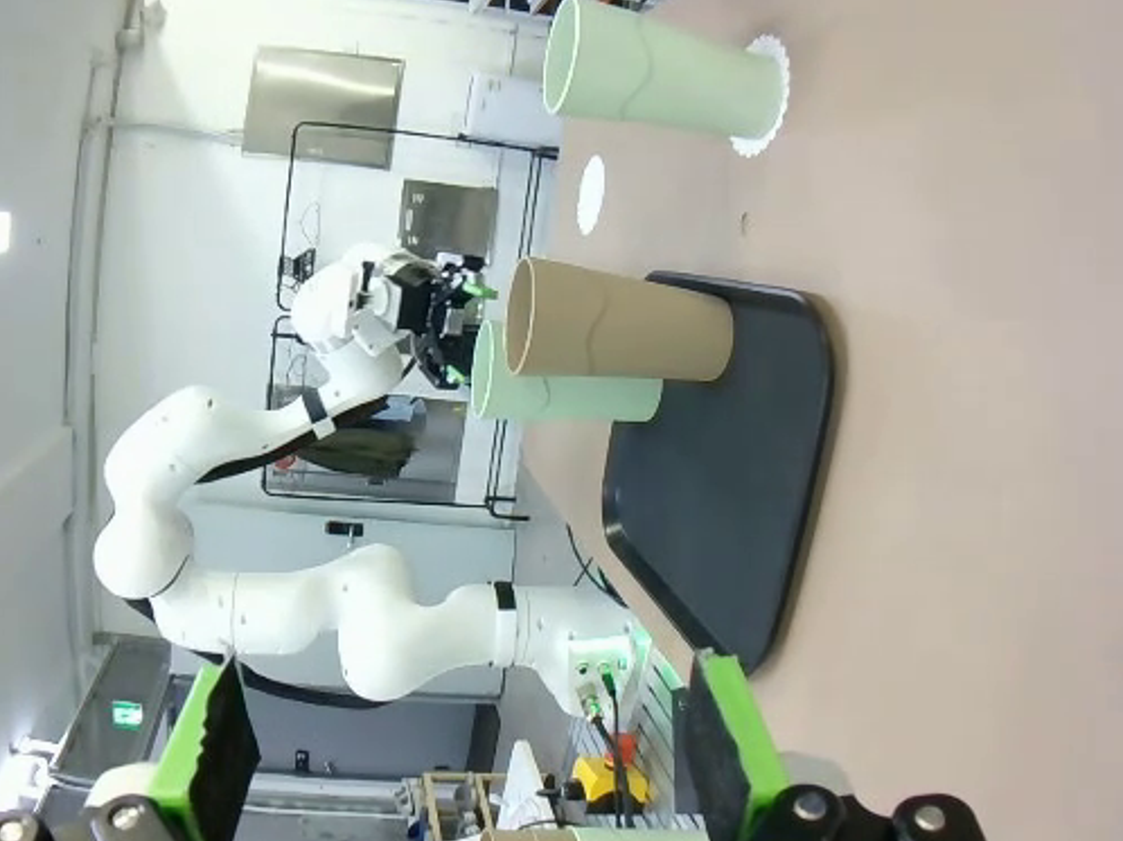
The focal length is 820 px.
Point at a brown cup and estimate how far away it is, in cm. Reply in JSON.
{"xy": [578, 321], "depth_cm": 54.6}
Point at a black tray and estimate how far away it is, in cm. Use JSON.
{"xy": [709, 485], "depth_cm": 60.1}
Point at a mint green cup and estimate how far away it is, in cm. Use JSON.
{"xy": [619, 66], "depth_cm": 48.2}
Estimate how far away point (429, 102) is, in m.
4.02
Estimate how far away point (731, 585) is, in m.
0.55
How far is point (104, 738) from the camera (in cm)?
407.7
